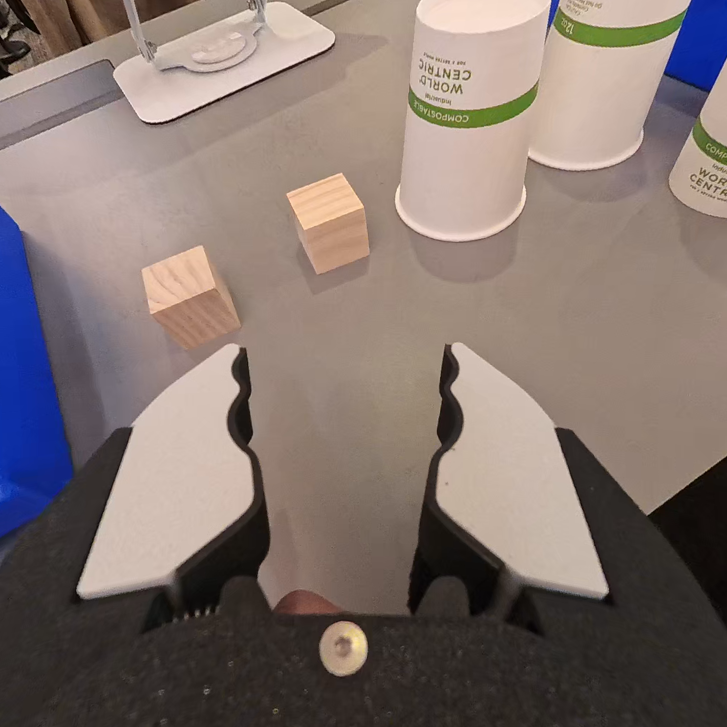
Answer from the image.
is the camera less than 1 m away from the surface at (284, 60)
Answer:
yes
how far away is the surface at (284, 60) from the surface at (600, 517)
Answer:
The distance is about 50.4 cm.
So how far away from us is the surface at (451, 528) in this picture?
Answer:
6.8 cm from the camera.
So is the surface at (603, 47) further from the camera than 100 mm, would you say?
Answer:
yes
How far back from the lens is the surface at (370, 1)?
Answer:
Somewhere near 47.5 cm.
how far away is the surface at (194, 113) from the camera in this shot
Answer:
It's about 39.5 cm away.
